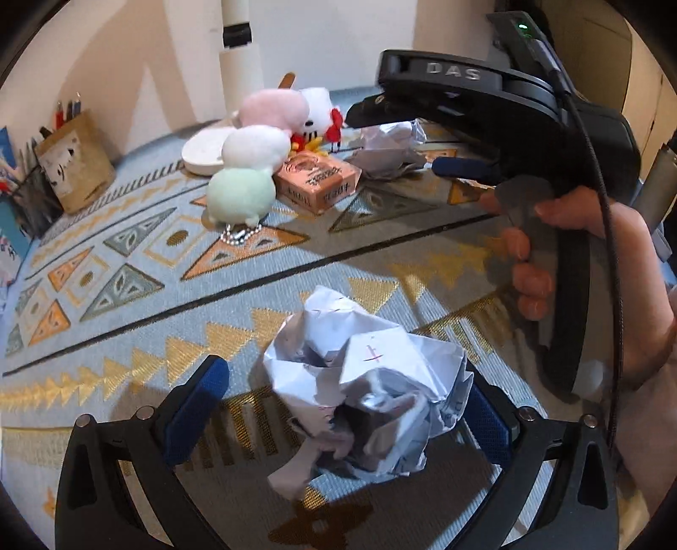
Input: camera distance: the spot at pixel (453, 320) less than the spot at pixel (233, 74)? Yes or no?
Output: Yes.
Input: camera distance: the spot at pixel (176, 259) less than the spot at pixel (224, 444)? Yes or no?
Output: No.
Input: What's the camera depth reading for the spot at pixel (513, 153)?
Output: It's about 0.084 m away.
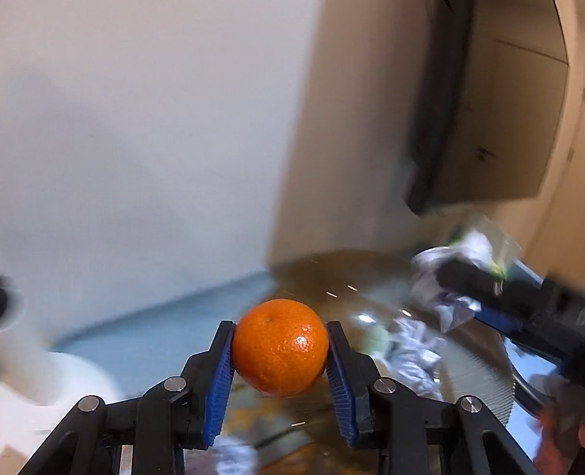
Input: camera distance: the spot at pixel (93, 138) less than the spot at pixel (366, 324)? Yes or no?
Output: Yes.
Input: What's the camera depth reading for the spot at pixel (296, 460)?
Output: It's about 0.195 m away.
